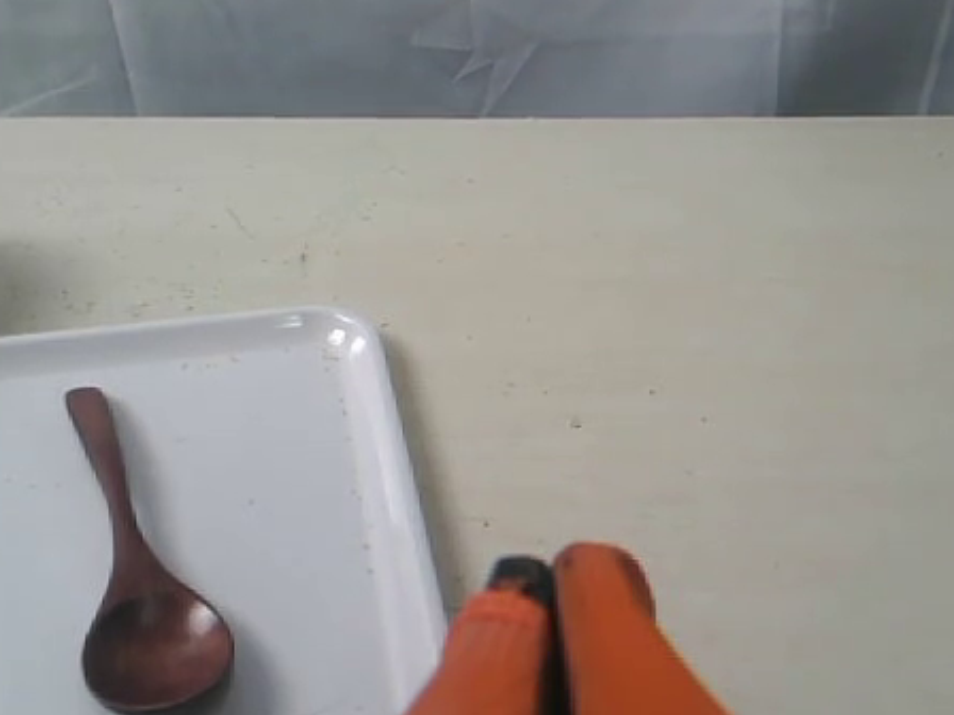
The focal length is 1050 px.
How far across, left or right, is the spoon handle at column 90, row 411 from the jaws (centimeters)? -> Estimate: 16.5 cm to the left.
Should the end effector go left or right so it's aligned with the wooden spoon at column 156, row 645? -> Hmm, left.
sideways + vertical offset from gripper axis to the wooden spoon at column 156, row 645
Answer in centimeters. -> The gripper should go 11.1 cm to the left and 11.1 cm down.
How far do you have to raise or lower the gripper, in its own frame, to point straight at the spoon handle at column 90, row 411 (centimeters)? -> For the arm to point straight at the spoon handle at column 90, row 411, its up/down shift in the tool frame is 8.1 cm down.
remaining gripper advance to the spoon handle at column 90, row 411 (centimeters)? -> The spoon handle at column 90, row 411: 25.6 cm.
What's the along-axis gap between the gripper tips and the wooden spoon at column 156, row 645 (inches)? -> I'd say 6.1 in.
